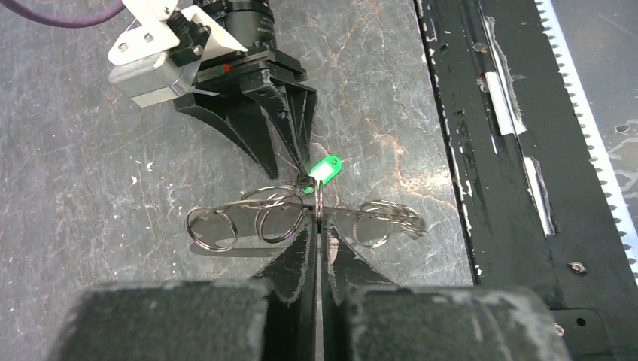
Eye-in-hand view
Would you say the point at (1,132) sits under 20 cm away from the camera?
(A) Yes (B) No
(B)

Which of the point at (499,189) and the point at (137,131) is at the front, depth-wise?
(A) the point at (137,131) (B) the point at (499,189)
(B)

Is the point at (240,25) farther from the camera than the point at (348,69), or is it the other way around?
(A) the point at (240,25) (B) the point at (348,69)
(B)

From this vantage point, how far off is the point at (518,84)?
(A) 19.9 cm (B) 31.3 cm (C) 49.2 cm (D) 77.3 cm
(B)

